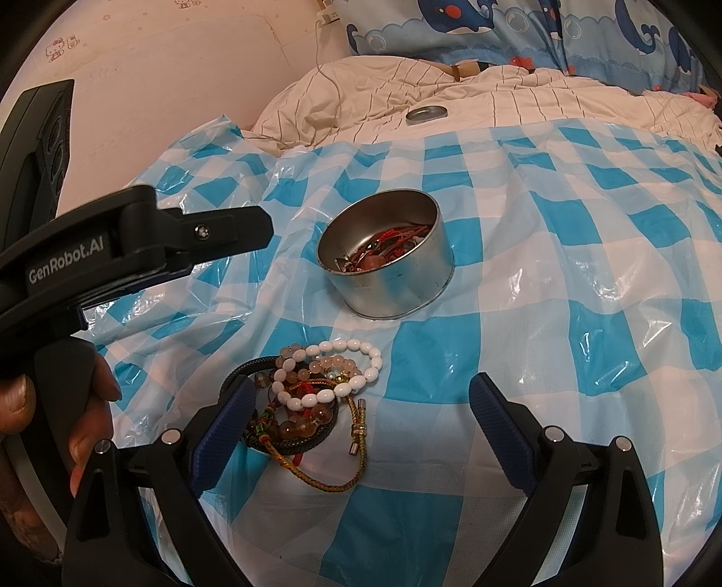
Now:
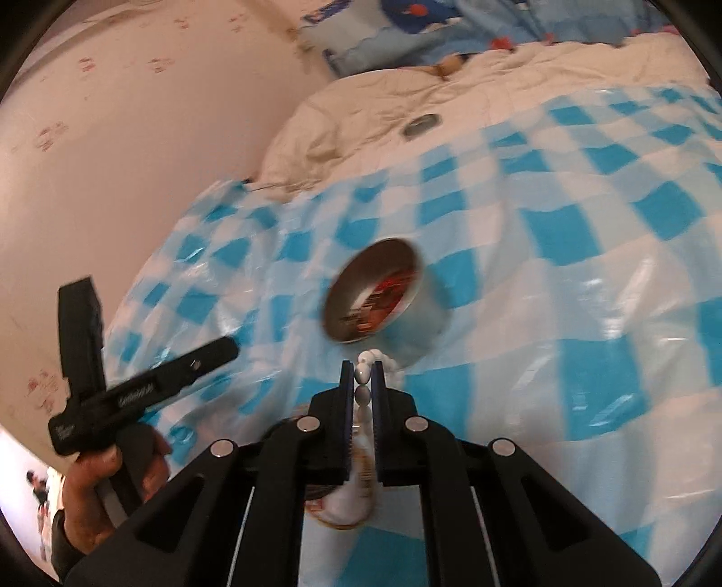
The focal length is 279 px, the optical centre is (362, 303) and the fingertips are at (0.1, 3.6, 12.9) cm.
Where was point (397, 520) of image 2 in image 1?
[398, 478]
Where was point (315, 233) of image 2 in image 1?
[310, 181]
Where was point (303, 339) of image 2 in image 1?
[287, 278]
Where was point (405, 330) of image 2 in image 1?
[411, 274]
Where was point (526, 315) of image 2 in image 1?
[538, 276]
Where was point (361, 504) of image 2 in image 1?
[353, 463]
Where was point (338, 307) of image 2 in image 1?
[333, 247]
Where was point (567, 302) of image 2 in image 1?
[573, 274]
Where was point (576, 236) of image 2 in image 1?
[580, 225]
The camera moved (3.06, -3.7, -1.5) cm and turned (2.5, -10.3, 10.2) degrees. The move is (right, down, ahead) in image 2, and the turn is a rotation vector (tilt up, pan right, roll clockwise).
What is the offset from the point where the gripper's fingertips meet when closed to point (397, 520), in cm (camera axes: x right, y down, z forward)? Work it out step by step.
Match in image 1: (398, 478)
Lens distortion: significant, but it mostly cancels in the depth
Without the rotation = (398, 478) rotated by (-2.5, 10.3, -10.2) degrees = (487, 491)
Parallax in x = 487 − 397 = 90 px
Pixels from centre = 487 − 362 = 125 px
Depth = (focal length × move right − pixels from centre × move ahead) / parallax = (279 × 3.06 − 125 × (-1.5)) / 90 = (853.74 − (-187.5)) / 90 = 1041.24 / 90 = 11.6 cm
Right of the camera ≈ 1.9 cm
Down from the camera ≈ 11.8 cm
From the fingertips = (right, down, depth) − fingertips = (1.9, 11.8, 11.6) − (0.1, 3.6, 12.9) = (1.8, 8.2, -1.3) cm
If I closed now, would that point be between the fingertips? no
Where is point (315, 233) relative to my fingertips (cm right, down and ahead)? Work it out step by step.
Match in image 1: (310, 181)
Lens distortion: too large to triangulate
Depth ≈ 34.7 cm
Right of the camera ≈ -6.1 cm
Down from the camera ≈ -9.0 cm
From the fingertips = (right, down, depth) − fingertips = (-6.1, -9.0, 34.7) − (0.1, 3.6, 12.9) = (-6.2, -12.6, 21.8) cm
If I closed now, would that point be between the fingertips? no
